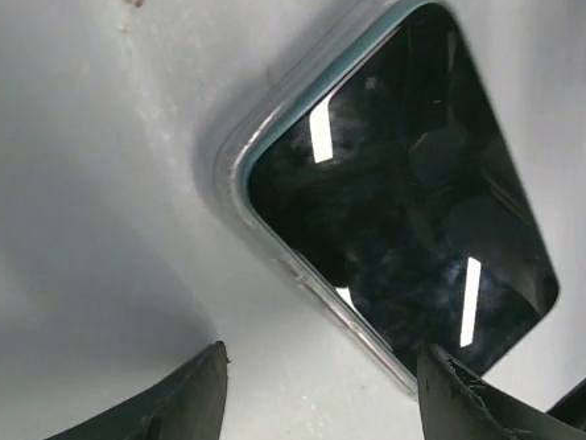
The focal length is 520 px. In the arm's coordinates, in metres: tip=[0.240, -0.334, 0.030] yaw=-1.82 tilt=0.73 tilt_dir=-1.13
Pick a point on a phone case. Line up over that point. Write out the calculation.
Phone case: at (246, 146)
Where the gripper would land: (286, 329)
Gap right in the image ≈ -0.013 m
Gap up in the image ≈ 0.059 m
Image right, in the arm's axes = (cos(yaw), sin(yaw)) = (cos(-1.82), sin(-1.82)) = (-0.247, -0.969)
Image up, in the arm's axes = (-sin(yaw), cos(yaw)) = (0.969, -0.247)
Move = gap right * image right + gap up * image up = -0.013 * (-0.247, -0.969) + 0.059 * (0.969, -0.247) = (0.060, -0.002) m
Target = tip + move = (0.240, -0.334) + (0.060, -0.002) = (0.300, -0.336) m
Distance to move = sqrt(0.060^2 + (-0.002)^2) = 0.060 m
Lined up before moving (within 0.02 m)? 0.060 >= 0.02, so no
